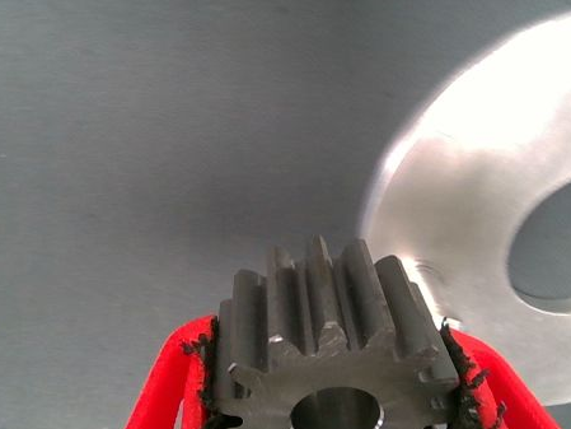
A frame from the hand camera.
Input: please estimate depth for the round silvery steel plate at column 499, row 181
Options: 48 centimeters | 8 centimeters | 26 centimeters | 14 centimeters
Output: 14 centimeters
Input: Let me know the depth of the surface at column 327, row 201.
Options: 3 centimeters | 15 centimeters | 8 centimeters | 5 centimeters
Output: 15 centimeters
Input: Give an estimate of the distance between the surface at column 89, row 144 and the round silvery steel plate at column 499, row 181.
Options: 1 centimeter | 5 centimeters | 11 centimeters | 2 centimeters
Output: 11 centimeters
